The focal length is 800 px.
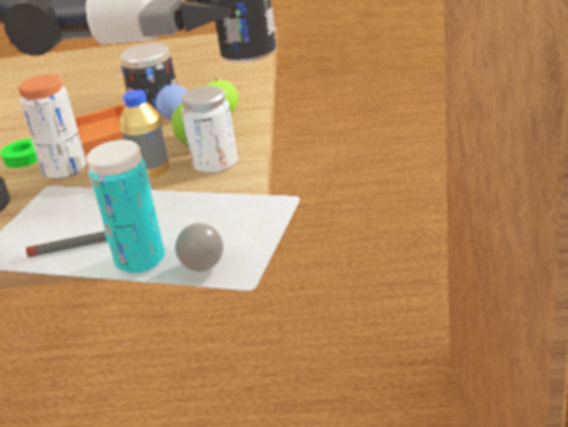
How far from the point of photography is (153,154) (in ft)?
3.705

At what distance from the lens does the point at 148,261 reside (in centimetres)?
93.2

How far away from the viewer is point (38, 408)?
2111mm

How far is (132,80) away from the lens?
1310 millimetres

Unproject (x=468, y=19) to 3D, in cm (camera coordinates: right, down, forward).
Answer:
(31.5, -33.1, 138.2)

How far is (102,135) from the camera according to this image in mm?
1249

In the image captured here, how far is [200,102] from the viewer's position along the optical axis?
3.538 feet

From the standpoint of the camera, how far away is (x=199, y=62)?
5.022ft

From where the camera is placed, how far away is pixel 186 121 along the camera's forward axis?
1102mm

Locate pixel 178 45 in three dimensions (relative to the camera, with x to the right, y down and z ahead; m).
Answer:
(-0.217, -0.344, 1.634)

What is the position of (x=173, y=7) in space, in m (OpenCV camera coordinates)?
(-0.120, -0.223, 0.865)

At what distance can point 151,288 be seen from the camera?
2522 millimetres
